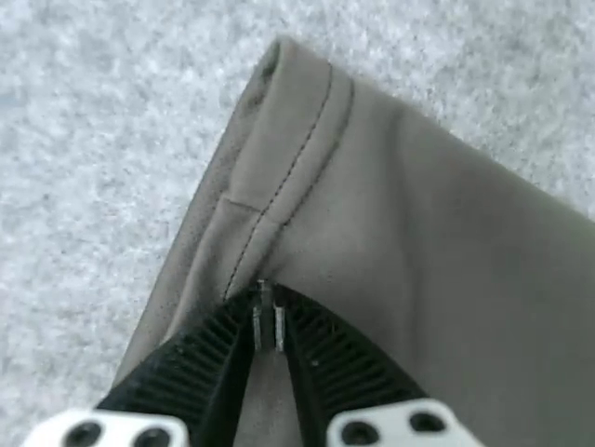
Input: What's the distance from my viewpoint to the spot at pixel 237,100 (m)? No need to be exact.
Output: 0.11m
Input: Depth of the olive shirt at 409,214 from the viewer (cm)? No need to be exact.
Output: 12cm
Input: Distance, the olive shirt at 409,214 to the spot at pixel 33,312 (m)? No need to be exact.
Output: 0.10m
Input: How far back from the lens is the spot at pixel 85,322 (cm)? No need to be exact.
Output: 11cm
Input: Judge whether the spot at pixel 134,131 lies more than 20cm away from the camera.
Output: No
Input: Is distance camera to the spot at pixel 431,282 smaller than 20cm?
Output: Yes
